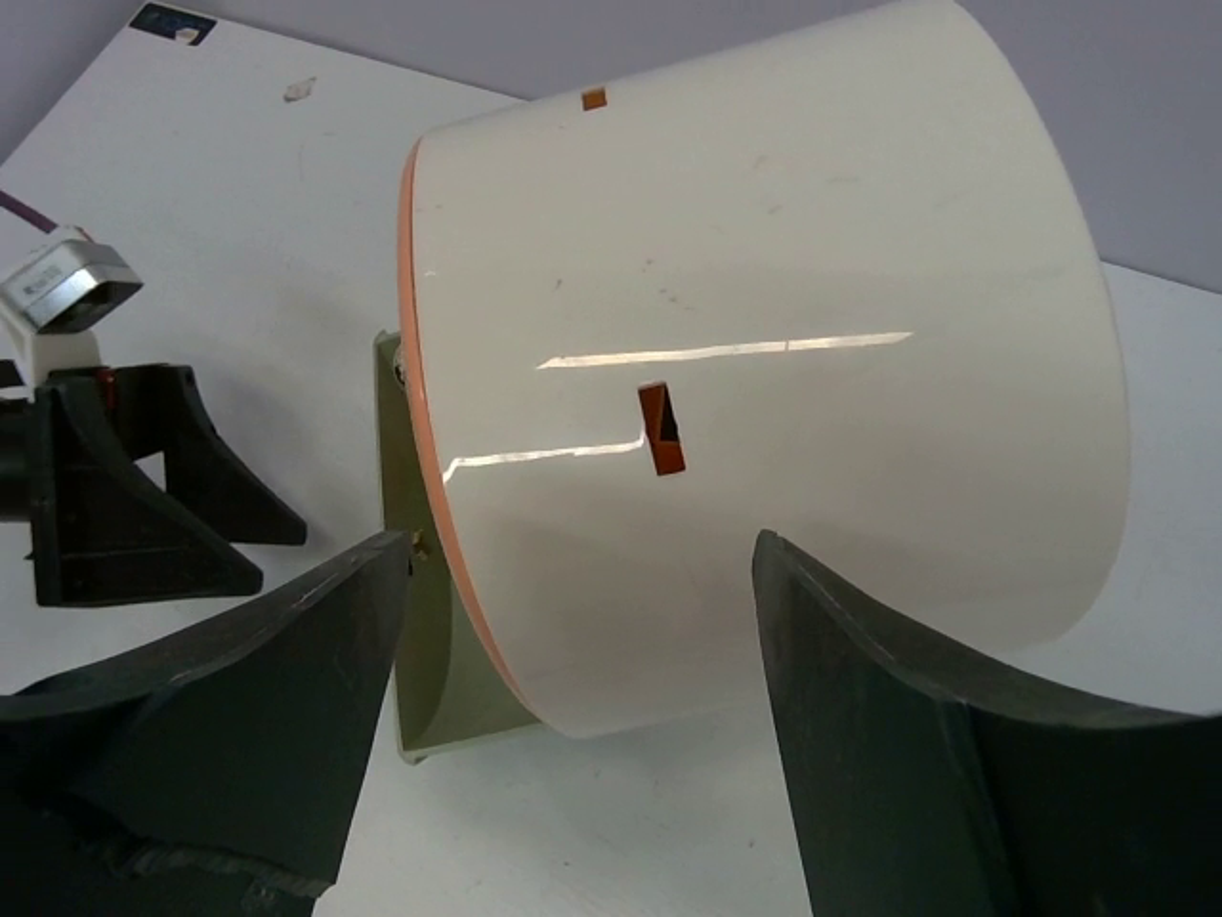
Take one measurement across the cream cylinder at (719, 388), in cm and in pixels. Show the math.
True size ≈ 17.3 cm
Edges: (423, 466), (1106, 287)
Size in pixels = √((1106 - 423)² + (466 - 287)²) = 706 px
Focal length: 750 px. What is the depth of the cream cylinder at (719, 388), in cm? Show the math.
Depth = focal length × true size / size in pixels = 750 × 17.3 / 706 = 18.4 cm
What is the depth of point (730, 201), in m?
0.188
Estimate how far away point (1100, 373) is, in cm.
18.3
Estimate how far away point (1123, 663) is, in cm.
34.8
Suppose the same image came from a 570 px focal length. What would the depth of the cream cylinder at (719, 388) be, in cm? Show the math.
Depth = focal length × true size / size in pixels = 570 × 17.3 / 706 = 14.0 cm
